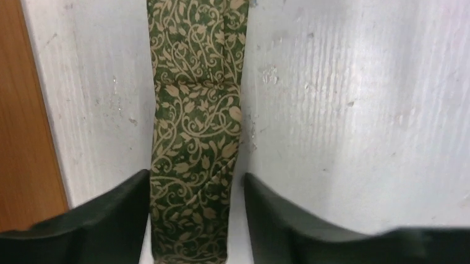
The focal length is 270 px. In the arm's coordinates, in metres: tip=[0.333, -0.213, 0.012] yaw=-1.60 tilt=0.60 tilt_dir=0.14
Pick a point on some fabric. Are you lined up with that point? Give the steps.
Fabric: pixel (197, 22)
Spot straight below the gripper: (197, 177)
Offset right in the picture ~ 0.001 m
Offset up in the picture ~ 0.079 m
Picture right, in the arm's axes = (cos(yaw), sin(yaw)) = (cos(-1.60), sin(-1.60)) = (-0.029, -1.000)
Picture up, in the arm's axes = (-sin(yaw), cos(yaw)) = (1.000, -0.029)
Move = offset right * picture right + offset up * picture up = 0.001 * (-0.029, -1.000) + 0.079 * (1.000, -0.029) = (0.079, -0.003) m
Goal = tip + move = (0.333, -0.213) + (0.079, -0.003) = (0.412, -0.216) m
Distance to move = sqrt(0.079**2 + (-0.003)**2) = 0.079 m
Lined up (within 0.02 m)? 0.079 >= 0.02, so no
